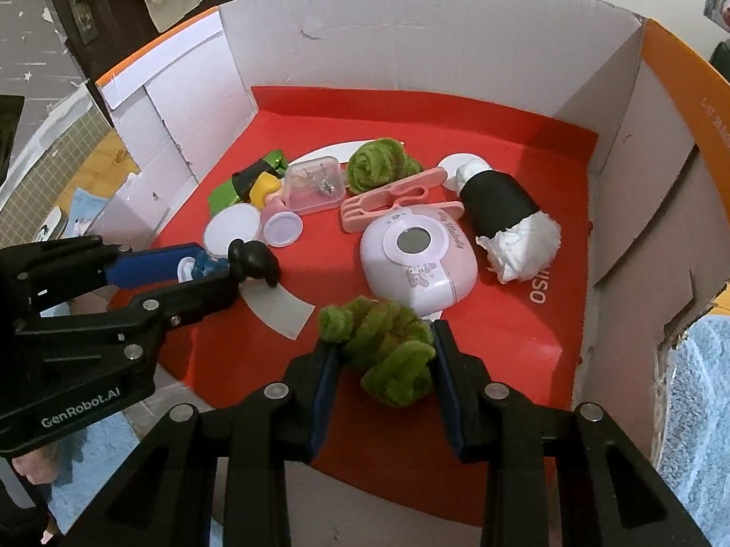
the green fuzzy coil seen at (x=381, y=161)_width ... 3.3cm
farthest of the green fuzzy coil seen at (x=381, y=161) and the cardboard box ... the green fuzzy coil
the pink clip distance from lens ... 15.9cm
